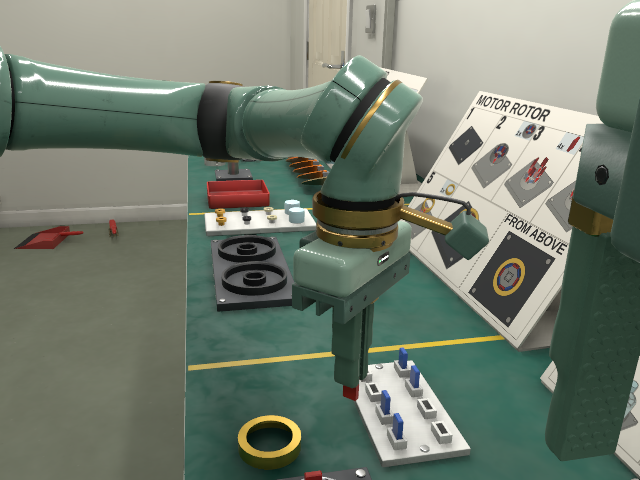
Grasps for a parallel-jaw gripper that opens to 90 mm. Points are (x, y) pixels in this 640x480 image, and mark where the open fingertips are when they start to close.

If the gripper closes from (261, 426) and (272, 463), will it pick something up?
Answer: No

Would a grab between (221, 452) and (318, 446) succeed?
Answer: Yes

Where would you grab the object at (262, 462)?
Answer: [[226, 446], [312, 442]]

